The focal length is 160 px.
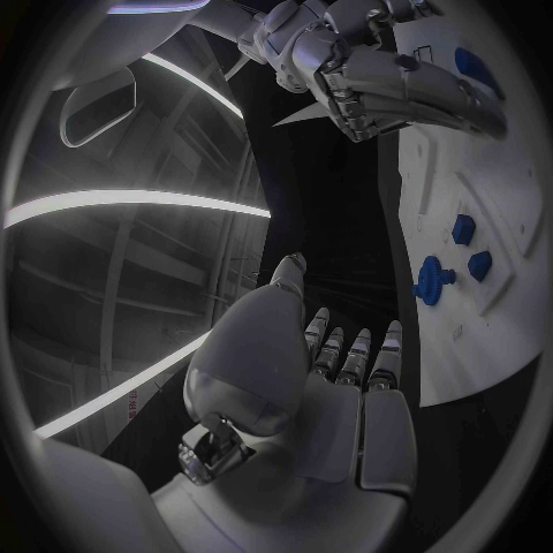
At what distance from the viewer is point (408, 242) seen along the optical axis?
0.262 m

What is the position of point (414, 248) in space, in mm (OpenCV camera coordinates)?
(262, -44, 232)

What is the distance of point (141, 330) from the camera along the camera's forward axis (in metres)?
1.762

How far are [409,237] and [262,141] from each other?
1532 millimetres

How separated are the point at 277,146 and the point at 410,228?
4.600 feet

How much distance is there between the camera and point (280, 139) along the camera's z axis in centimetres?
120.8

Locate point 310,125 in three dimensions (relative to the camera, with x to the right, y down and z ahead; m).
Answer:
(0.248, -0.949, 0.982)

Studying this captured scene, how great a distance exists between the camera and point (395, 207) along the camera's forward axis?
13.98 inches

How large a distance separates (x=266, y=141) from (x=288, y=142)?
0.250m

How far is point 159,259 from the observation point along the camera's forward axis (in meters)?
1.652

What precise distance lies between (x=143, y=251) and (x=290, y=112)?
1.980 m

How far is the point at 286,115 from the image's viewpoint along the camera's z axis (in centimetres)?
101.7

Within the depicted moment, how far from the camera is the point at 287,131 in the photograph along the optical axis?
112.0cm

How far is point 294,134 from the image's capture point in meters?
1.103

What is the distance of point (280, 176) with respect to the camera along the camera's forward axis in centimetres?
151.2

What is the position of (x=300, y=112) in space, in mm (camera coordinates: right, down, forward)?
(165, -1019, 943)
